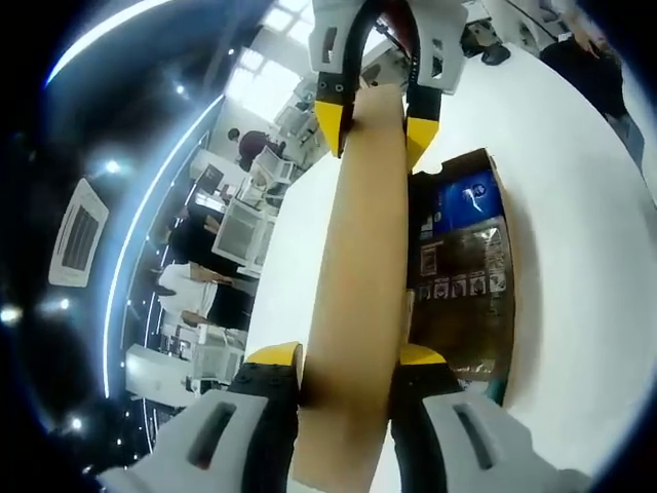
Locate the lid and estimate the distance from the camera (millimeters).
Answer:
[354, 268], 98 millimeters

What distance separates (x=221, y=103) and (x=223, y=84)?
523 mm

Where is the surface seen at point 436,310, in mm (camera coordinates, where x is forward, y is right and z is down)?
(203, 100, 65)

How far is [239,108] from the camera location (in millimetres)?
4032

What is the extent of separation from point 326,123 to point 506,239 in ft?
0.626

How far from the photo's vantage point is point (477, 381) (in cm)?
13.7

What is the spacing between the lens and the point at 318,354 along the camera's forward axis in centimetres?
8.6

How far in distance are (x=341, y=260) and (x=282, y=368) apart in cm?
5.6

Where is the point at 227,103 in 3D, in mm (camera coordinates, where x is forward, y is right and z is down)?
(3879, -2824, -3592)

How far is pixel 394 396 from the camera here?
0.232 feet

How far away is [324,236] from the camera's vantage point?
583mm

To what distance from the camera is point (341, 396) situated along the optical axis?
0.075m

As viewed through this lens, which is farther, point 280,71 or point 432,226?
point 280,71

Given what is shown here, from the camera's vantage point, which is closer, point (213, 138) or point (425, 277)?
point (425, 277)

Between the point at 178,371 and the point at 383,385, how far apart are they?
20.149ft

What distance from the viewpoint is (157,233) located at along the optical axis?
350.9cm

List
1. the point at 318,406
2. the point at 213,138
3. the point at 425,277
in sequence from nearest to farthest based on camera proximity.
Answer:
the point at 318,406
the point at 425,277
the point at 213,138

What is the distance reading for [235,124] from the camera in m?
4.347

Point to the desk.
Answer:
[575, 205]

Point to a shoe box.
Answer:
(500, 205)
